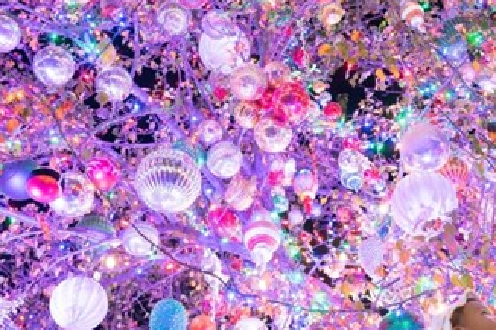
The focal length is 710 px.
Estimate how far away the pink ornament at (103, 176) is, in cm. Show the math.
Opposite edges: (90, 159), (115, 185)
True size ≈ 26.5 cm
Size in pixels = √((115 - 90)² + (185 - 159)²) = 36 px
Distance = focal length · true size / size in pixels = 710 · 26.5 / 36 = 522.6 cm
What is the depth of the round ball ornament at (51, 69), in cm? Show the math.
Opposite edges: (32, 66), (76, 66)
True size ≈ 30.9 cm
Size in pixels = 76 - 32 = 44 px
Distance = focal length · true size / size in pixels = 710 · 30.9 / 44 = 498.6 cm
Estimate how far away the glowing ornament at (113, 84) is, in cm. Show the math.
Opposite edges: (96, 84), (134, 84)
True size ≈ 27.9 cm
Size in pixels = 134 - 96 = 38 px
Distance = focal length · true size / size in pixels = 710 · 27.9 / 38 = 521.3 cm
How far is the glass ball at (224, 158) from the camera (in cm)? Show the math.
Opposite edges: (225, 140), (225, 180)
True size ≈ 29.1 cm
Size in pixels = 180 - 140 = 40 px
Distance = focal length · true size / size in pixels = 710 · 29.1 / 40 = 516.5 cm
